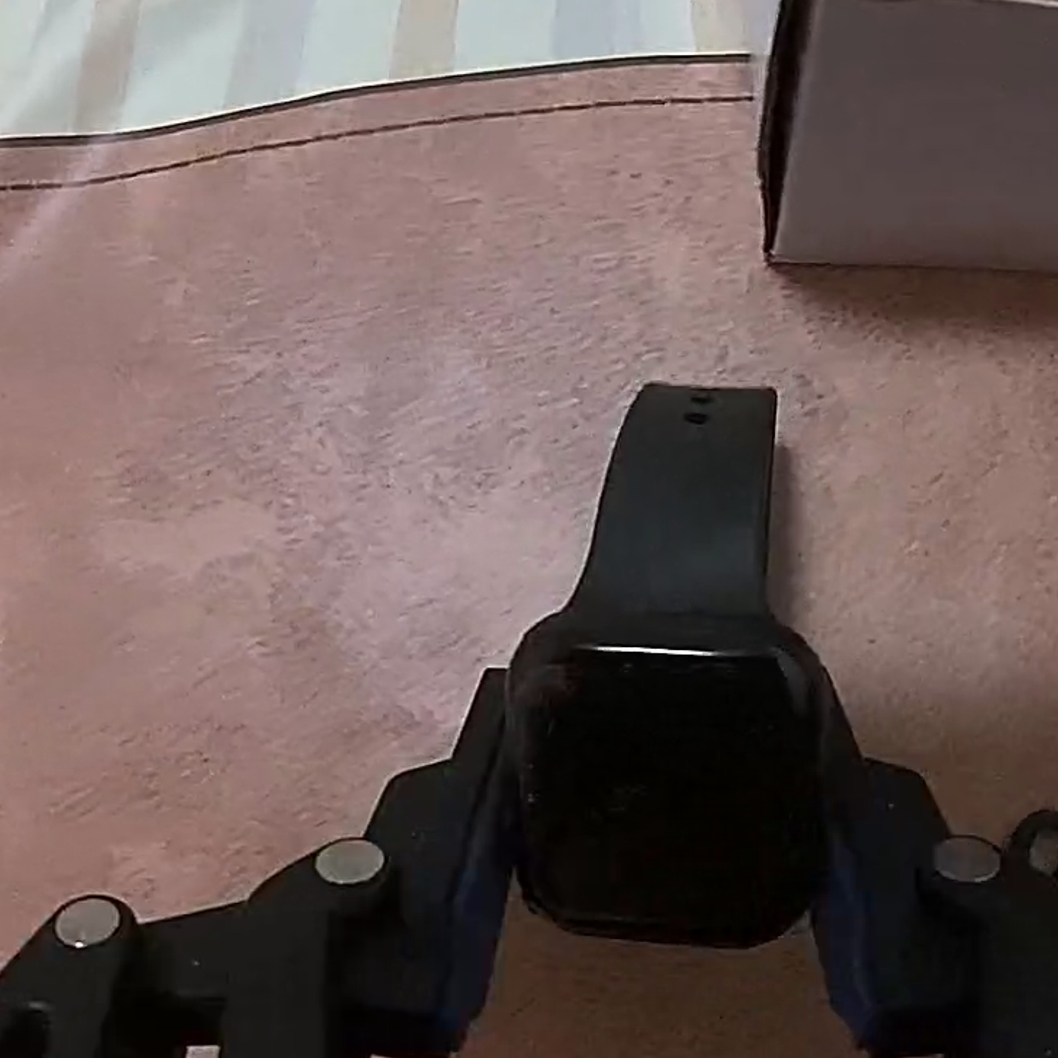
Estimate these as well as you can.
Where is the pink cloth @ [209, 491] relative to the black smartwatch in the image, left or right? left
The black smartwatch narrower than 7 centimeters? yes
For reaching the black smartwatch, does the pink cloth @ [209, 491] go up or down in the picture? down
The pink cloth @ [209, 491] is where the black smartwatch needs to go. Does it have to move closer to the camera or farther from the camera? farther
